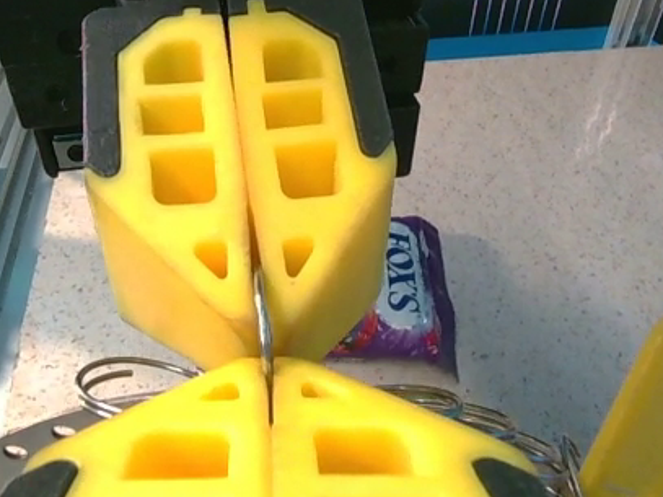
Are my fingertips within 720 mm of the purple sweet packet at pixel 408,279? (Y/N) -> Y
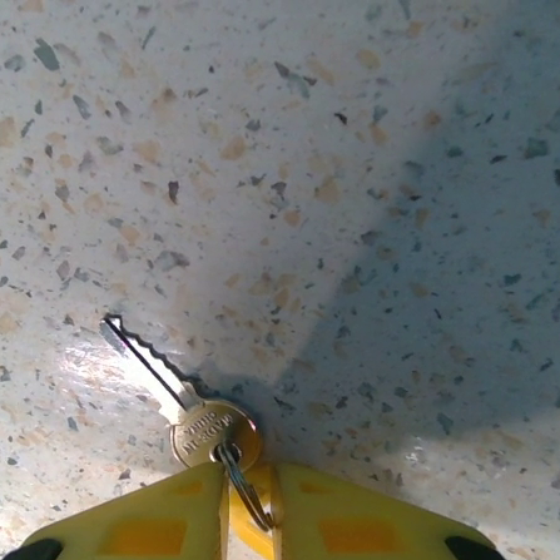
Are my fingertips within 14 mm of the small metal key at pixel 168,381? (Y/N) -> N
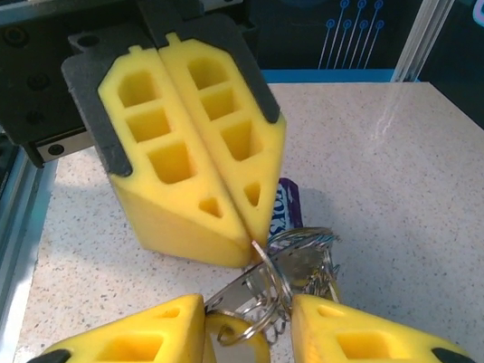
Are my fingertips within 7 mm of the yellow-tagged key at pixel 234,356? (Y/N) -> N
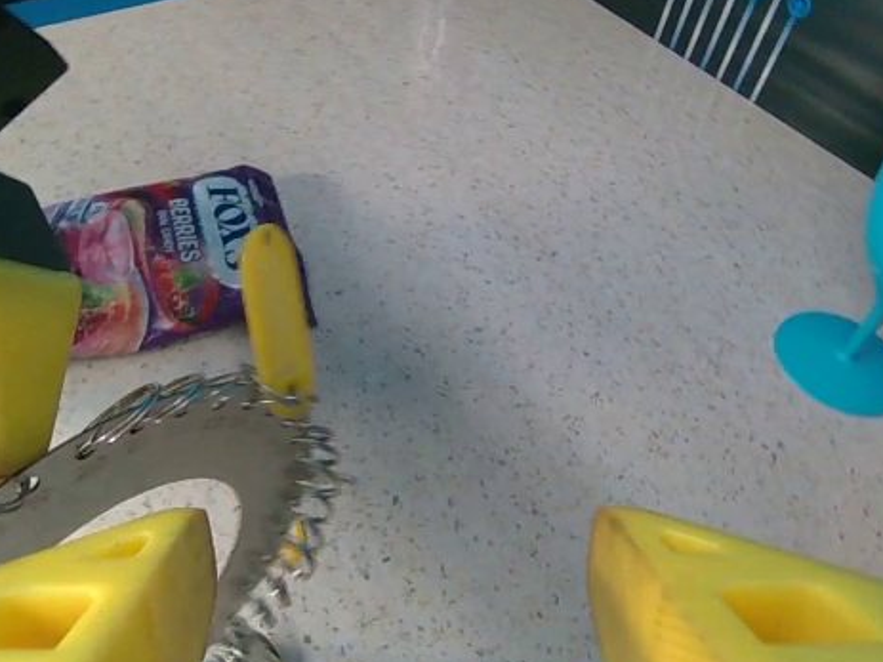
Are my fingertips within 700 mm of the candy packet at pixel 159,252? (Y/N) -> Y
